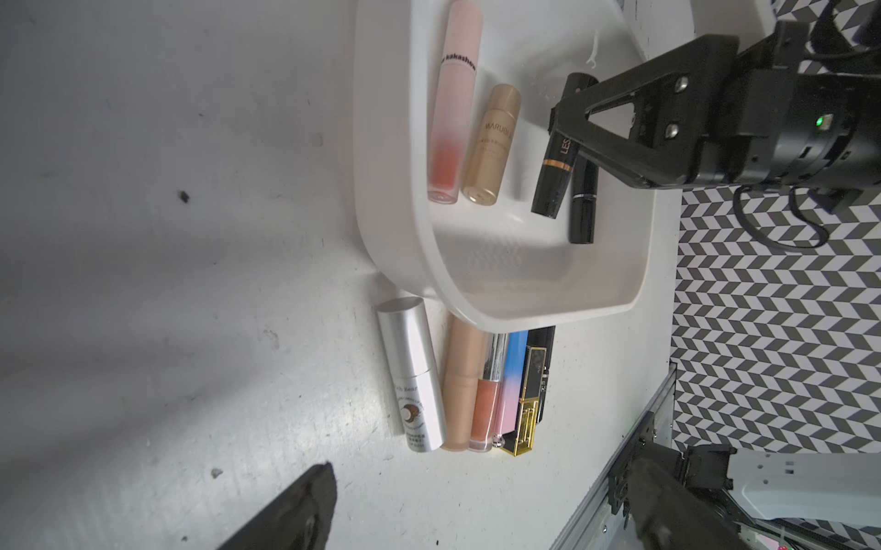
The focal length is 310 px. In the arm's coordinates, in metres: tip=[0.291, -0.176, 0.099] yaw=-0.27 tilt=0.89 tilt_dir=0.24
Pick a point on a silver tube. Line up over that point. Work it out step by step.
Silver tube: pixel (415, 376)
Where the gripper would land: (345, 395)
Error right in the picture ≈ 0.026 m
Error up in the picture ≈ 0.007 m
Picture right, in the arm's axes = (cos(yaw), sin(yaw)) = (cos(-0.27), sin(-0.27)) = (0.964, -0.267)
Picture up, in the arm's axes = (-sin(yaw), cos(yaw)) = (0.267, 0.964)
Move = error right × picture right + error up × picture up = 0.026 × (0.964, -0.267) + 0.007 × (0.267, 0.964) = (0.027, 0.000) m
Target = tip + move = (0.291, -0.176) + (0.027, 0.000) = (0.318, -0.176) m
Length of the move = √(0.027² + 0.000²) = 0.027 m
Already lined up (within 0.02 m)? 0.027 ≥ 0.02, so no
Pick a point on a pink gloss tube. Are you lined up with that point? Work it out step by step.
Pink gloss tube: pixel (453, 110)
Where the gripper would land: (345, 395)
Error right in the picture ≈ 0.055 m
Error up in the picture ≈ 0.139 m
Picture right, in the arm's axes = (cos(yaw), sin(yaw)) = (cos(-0.27), sin(-0.27)) = (0.964, -0.267)
Picture up, in the arm's axes = (-sin(yaw), cos(yaw)) = (0.267, 0.964)
Move = error right × picture right + error up × picture up = 0.055 × (0.964, -0.267) + 0.139 × (0.267, 0.964) = (0.090, 0.119) m
Target = tip + move = (0.291, -0.176) + (0.090, 0.119) = (0.381, -0.057) m
Length of the move = √(0.090² + 0.119²) = 0.149 m
Lined up (within 0.02 m)? 0.149 ≥ 0.02, so no
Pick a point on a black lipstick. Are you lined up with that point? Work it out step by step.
Black lipstick: pixel (553, 181)
Where the gripper would land: (345, 395)
Error right in the picture ≈ 0.118 m
Error up in the picture ≈ 0.110 m
Picture right, in the arm's axes = (cos(yaw), sin(yaw)) = (cos(-0.27), sin(-0.27)) = (0.964, -0.267)
Picture up, in the arm's axes = (-sin(yaw), cos(yaw)) = (0.267, 0.964)
Move = error right × picture right + error up × picture up = 0.118 × (0.964, -0.267) + 0.110 × (0.267, 0.964) = (0.143, 0.075) m
Target = tip + move = (0.291, -0.176) + (0.143, 0.075) = (0.434, -0.101) m
Length of the move = √(0.143² + 0.075²) = 0.161 m
Lined up (within 0.02 m)? 0.161 ≥ 0.02, so no
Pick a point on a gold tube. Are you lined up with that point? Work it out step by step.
Gold tube: pixel (491, 143)
Where the gripper would land: (345, 395)
Error right in the picture ≈ 0.085 m
Error up in the picture ≈ 0.129 m
Picture right, in the arm's axes = (cos(yaw), sin(yaw)) = (cos(-0.27), sin(-0.27)) = (0.964, -0.267)
Picture up, in the arm's axes = (-sin(yaw), cos(yaw)) = (0.267, 0.964)
Move = error right × picture right + error up × picture up = 0.085 × (0.964, -0.267) + 0.129 × (0.267, 0.964) = (0.116, 0.102) m
Target = tip + move = (0.291, -0.176) + (0.116, 0.102) = (0.407, -0.074) m
Length of the move = √(0.116² + 0.102²) = 0.154 m
Lined up (within 0.02 m)? 0.154 ≥ 0.02, so no
